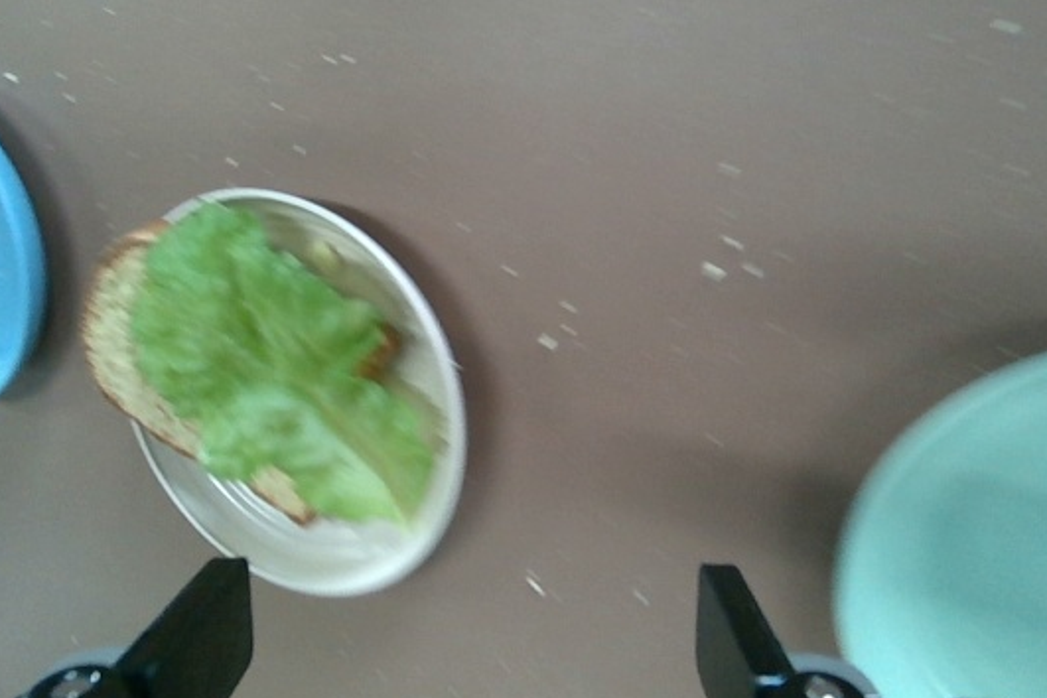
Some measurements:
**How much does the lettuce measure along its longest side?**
6.2 inches.

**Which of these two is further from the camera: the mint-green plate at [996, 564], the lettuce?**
The lettuce.

